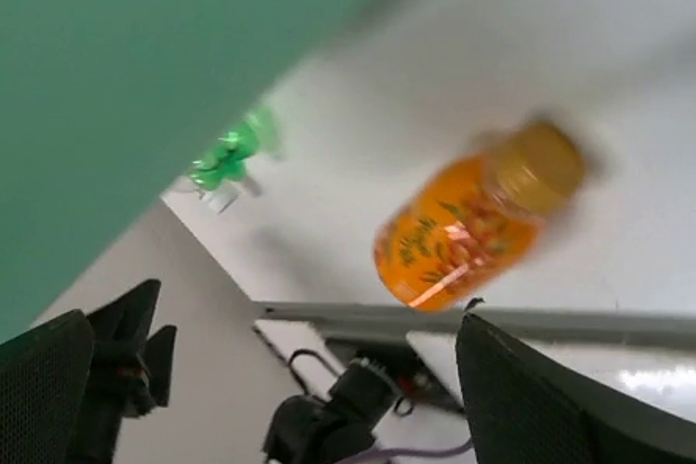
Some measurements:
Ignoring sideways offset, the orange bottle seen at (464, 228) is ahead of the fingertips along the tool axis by 12 centimeters.
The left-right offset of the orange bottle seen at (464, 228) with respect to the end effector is 9 centimeters to the right.
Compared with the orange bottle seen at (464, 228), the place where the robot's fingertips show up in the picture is lower.
